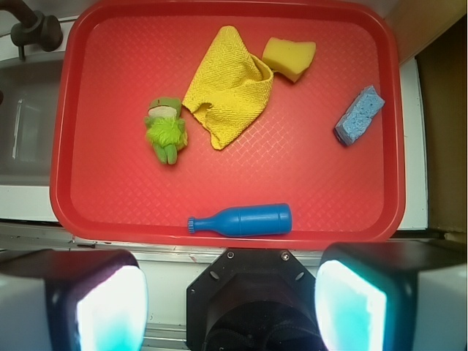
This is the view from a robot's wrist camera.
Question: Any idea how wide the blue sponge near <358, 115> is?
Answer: about 1.2 in

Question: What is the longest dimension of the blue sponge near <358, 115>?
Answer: about 2.7 in

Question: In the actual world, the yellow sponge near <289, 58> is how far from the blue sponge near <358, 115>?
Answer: about 4.0 in

